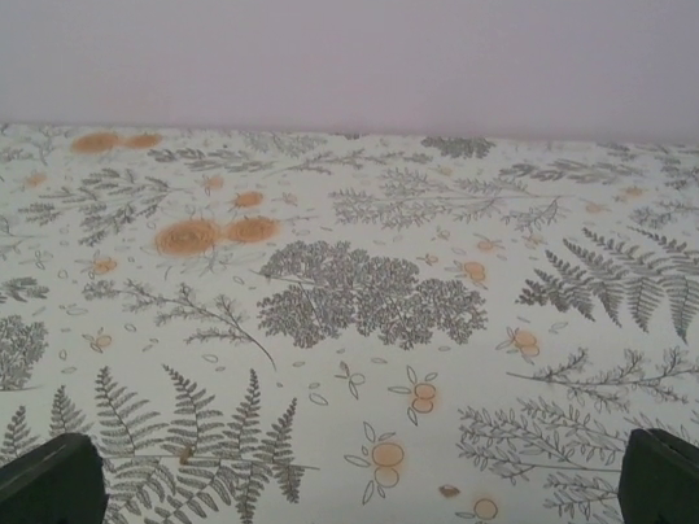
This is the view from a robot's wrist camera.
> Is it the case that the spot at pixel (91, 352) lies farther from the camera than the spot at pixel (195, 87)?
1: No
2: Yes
1
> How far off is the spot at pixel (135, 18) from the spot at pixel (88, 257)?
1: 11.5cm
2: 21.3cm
2
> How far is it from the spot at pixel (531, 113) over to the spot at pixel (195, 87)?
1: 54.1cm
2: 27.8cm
2
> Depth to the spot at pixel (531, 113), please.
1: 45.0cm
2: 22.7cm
1
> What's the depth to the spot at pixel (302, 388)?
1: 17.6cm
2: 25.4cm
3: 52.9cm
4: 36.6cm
2
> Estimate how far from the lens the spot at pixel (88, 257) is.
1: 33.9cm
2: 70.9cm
1
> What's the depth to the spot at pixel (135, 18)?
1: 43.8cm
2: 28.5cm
1
